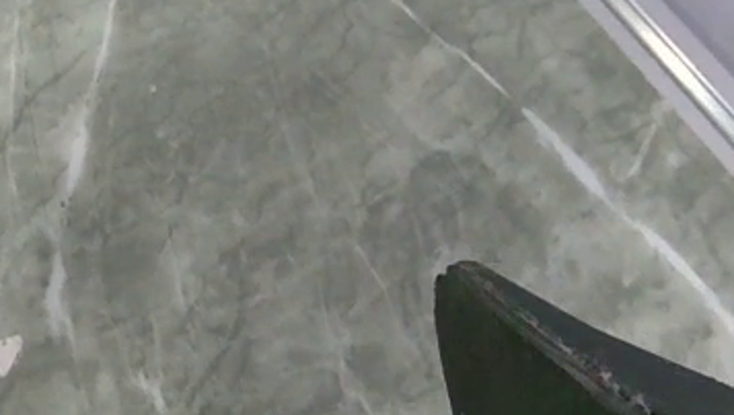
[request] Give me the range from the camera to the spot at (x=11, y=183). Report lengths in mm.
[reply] Depth: 221 mm.
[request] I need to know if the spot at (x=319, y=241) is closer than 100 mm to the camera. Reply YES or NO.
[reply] NO
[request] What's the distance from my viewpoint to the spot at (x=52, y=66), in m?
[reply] About 0.237 m.
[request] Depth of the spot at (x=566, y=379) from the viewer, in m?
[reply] Depth: 0.100 m.
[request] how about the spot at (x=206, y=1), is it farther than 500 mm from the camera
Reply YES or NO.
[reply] NO
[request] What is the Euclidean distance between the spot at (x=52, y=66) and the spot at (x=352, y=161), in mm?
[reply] About 87 mm apart.
